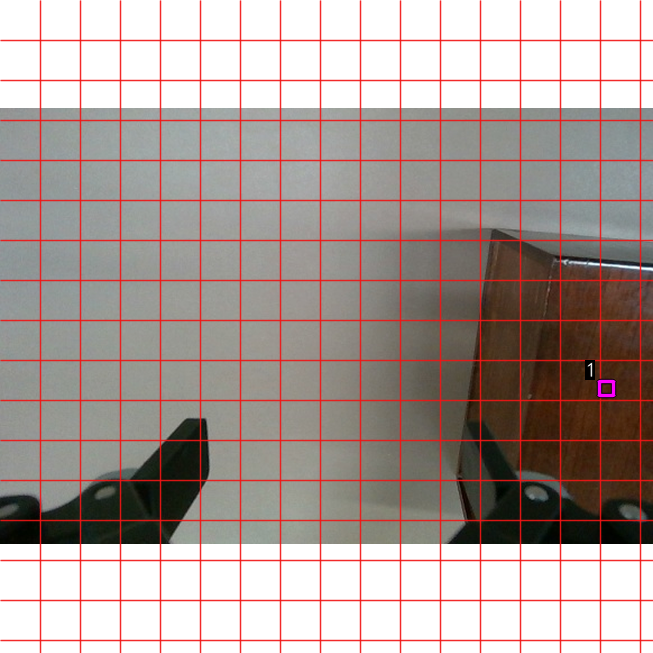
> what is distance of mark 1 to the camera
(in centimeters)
About 34.0 cm from the camera.
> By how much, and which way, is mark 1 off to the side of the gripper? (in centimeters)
It comes to 20.2 cm right.
